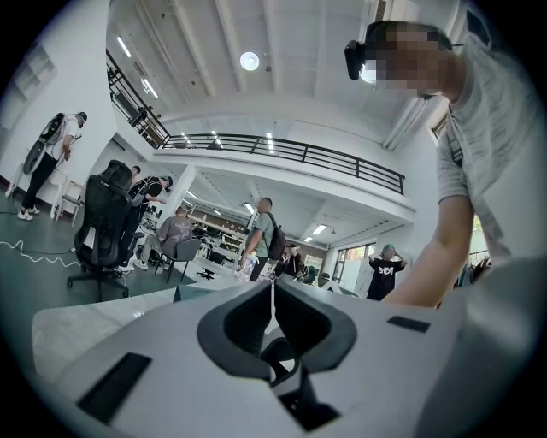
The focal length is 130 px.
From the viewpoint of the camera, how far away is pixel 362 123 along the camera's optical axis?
2.730 meters

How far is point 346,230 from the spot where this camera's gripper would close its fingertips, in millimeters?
4761

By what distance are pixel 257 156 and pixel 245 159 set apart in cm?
24.9

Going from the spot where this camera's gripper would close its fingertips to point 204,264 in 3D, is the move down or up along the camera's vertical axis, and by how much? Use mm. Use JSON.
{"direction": "down", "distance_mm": 799}

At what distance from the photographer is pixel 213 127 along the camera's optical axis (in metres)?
5.449

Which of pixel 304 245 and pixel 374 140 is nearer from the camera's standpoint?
pixel 374 140

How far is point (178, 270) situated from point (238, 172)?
92.70 inches

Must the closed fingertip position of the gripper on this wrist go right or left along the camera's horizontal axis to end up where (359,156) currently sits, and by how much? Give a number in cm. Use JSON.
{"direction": "right", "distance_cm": 210.7}

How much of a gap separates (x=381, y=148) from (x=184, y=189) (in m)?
5.213

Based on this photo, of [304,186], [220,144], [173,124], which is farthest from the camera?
[173,124]

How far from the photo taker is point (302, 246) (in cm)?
601.4

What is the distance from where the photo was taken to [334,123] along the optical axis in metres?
2.885

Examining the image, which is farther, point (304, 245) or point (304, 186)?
point (304, 245)

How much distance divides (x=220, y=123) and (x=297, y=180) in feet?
18.583

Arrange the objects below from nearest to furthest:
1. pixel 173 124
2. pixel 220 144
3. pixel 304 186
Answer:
pixel 304 186 → pixel 220 144 → pixel 173 124

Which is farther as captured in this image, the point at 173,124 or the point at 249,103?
the point at 173,124

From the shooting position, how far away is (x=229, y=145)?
3032 mm

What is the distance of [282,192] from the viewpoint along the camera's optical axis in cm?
333.5

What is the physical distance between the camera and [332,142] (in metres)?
2.854

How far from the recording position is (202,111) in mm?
3578

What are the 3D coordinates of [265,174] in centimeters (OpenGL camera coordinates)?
(-15.2, 84.3, -237.8)

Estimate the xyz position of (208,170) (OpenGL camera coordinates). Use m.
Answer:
(-1.525, 1.152, -2.772)

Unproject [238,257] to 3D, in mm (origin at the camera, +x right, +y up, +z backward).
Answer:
(-605, -663, -2119)

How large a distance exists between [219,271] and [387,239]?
382.0 cm

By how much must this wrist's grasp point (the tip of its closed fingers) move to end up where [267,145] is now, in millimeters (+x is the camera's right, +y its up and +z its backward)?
(-139, 1840, -2744)

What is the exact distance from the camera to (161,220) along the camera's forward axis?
7.585 feet

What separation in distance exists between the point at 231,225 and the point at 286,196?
3.782 meters
